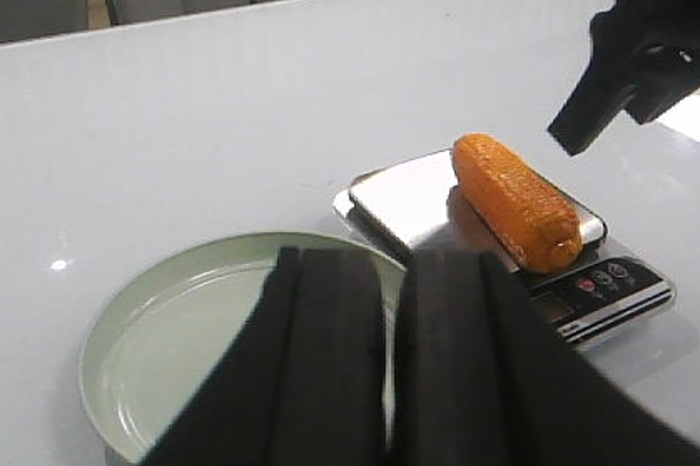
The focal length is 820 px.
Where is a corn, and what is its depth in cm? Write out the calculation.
Pixel: (522, 207)
Opposite edges: (487, 222), (542, 179)
Apparent size = √((542 − 487)² + (222 − 179)²) = 70 px
Actual size ≈ 4.4 cm
Distance from the camera = focal length × actual size ÷ apparent size = 820 × 4.4 ÷ 70 = 51.5 cm
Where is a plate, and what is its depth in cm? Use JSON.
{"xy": [159, 336], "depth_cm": 47.1}
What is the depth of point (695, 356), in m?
0.497
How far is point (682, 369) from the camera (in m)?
0.487
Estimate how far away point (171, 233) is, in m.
0.582
